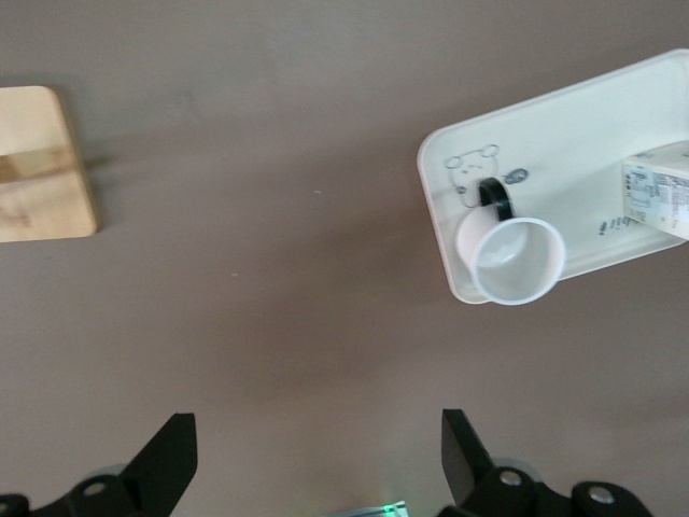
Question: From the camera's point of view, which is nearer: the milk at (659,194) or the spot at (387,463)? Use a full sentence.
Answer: Checking the milk at (659,194) against the spot at (387,463), the one with less depth is the milk at (659,194).

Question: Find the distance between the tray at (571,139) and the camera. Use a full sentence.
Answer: Along the camera's viewing axis, the tray at (571,139) is 17.7 in out.

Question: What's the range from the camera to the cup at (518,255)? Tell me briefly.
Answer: The cup at (518,255) sits 19.7 in from the camera.

